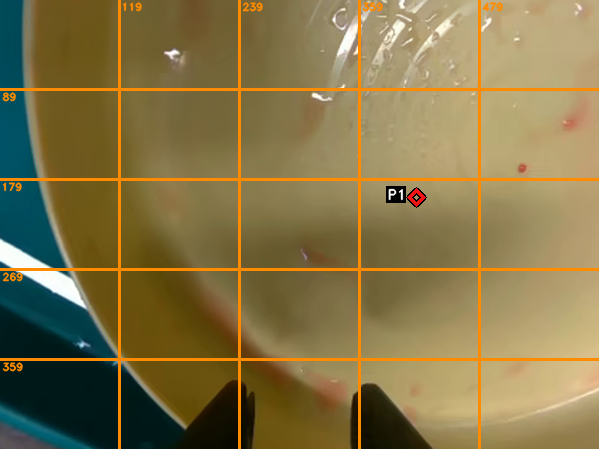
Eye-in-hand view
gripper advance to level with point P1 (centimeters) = 2.9
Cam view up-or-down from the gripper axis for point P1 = up
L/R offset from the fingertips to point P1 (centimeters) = 2.6 right
